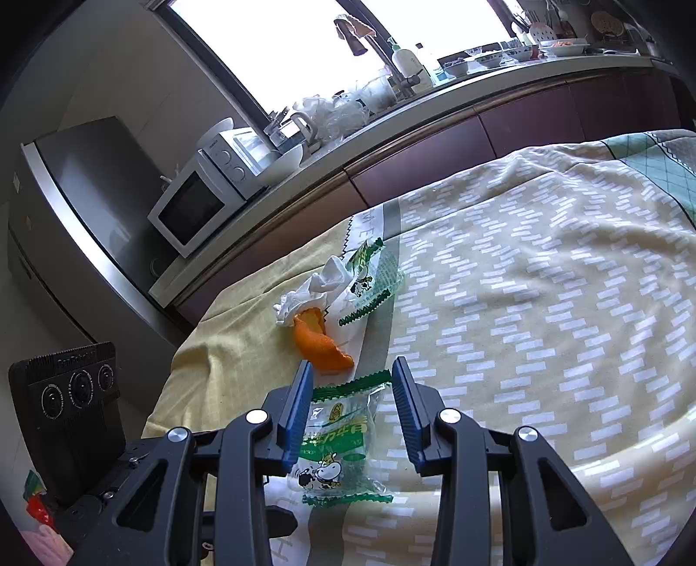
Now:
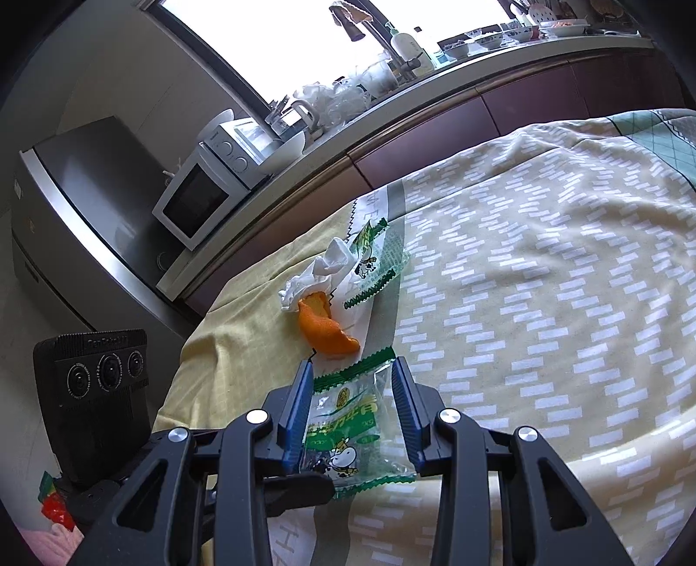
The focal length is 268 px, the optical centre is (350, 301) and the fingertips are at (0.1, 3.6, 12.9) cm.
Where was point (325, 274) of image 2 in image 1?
[321, 291]
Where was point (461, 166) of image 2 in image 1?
[457, 188]
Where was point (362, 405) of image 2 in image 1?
[353, 424]
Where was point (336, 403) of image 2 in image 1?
[330, 416]
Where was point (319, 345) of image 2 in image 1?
[314, 360]
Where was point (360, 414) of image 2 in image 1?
[350, 433]
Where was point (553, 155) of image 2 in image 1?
[547, 179]
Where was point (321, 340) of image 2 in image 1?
[316, 356]
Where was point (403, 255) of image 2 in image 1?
[398, 275]
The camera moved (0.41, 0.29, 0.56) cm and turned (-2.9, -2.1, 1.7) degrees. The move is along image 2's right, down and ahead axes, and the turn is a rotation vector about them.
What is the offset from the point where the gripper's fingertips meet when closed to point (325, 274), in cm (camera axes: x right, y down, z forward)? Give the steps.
Same point in image 1: (321, 291)
Lens distortion: small
With the camera's turn undone = (321, 291) rotated by (2.9, 2.1, -1.7) degrees = (330, 278)
Shift in x = 330 - 325 = 5 px, too small to triangulate
Depth: about 20.6 cm
Right of the camera = (x - centre x) * depth / focal length = (325 - 350) * 20.6 / 268 = -1.9 cm
Down from the camera = (y - centre y) * depth / focal length = (274 - 301) * 20.6 / 268 = -2.1 cm
Offset = (right, down, depth) - fingertips = (-1.9, -2.1, 20.6) - (0.1, 3.6, 12.9) = (-2.0, -5.7, 7.7) cm
Would the fingertips close on that exact spot? no
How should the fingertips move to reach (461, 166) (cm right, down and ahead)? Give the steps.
Same point in image 1: (457, 188)
Lens distortion: too large to triangulate
Depth: about 23.3 cm
Right of the camera: about 11.5 cm
Down from the camera: about -13.9 cm
Offset = (right, down, depth) - fingertips = (11.5, -13.9, 23.3) - (0.1, 3.6, 12.9) = (11.4, -17.5, 10.4) cm
Would the fingertips close on that exact spot? no
